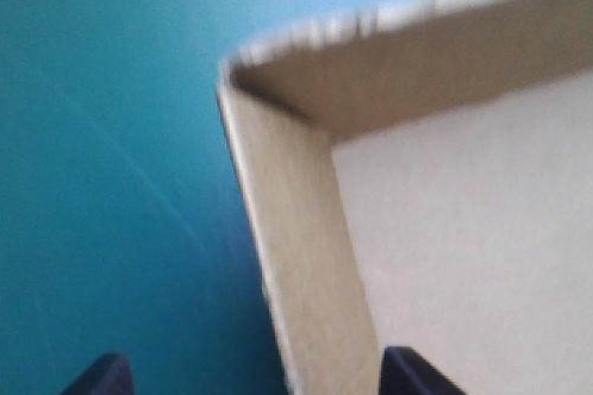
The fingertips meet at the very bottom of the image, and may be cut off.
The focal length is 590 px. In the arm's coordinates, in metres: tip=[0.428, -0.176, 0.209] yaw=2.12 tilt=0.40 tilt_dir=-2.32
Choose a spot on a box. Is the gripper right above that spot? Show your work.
Box: pixel (435, 149)
Going straight down, the gripper lands at: (291, 318)
Gap right in the picture ≈ 0.061 m
Gap up in the picture ≈ 0.068 m
Picture right, in the arm's axes = (cos(yaw), sin(yaw)) = (cos(2.12), sin(2.12)) = (-0.522, 0.853)
Picture up, in the arm's axes = (-sin(yaw), cos(yaw)) = (-0.853, -0.522)
Move = gap right · picture right + gap up · picture up = 0.061 · (-0.522, 0.853) + 0.068 · (-0.853, -0.522) = (-0.090, 0.017) m
Target = tip + move = (0.428, -0.176) + (-0.090, 0.017) = (0.338, -0.159) m
Length of the move = √((-0.090)² + 0.017²) = 0.092 m
Lined up (within 0.02 m)? 0.092 ≥ 0.02, so no
